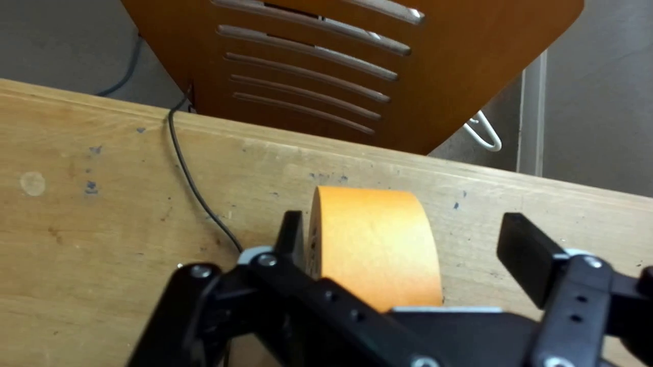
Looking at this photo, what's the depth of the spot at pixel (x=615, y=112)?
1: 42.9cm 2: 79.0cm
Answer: 2: 79.0cm
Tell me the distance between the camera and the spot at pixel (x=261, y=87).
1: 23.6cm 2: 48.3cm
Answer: 2: 48.3cm
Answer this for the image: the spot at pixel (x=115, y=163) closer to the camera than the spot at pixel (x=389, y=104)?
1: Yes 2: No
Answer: 1: Yes
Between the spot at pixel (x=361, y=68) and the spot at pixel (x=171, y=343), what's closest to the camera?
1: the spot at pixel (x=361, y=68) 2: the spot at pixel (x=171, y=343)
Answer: 2: the spot at pixel (x=171, y=343)
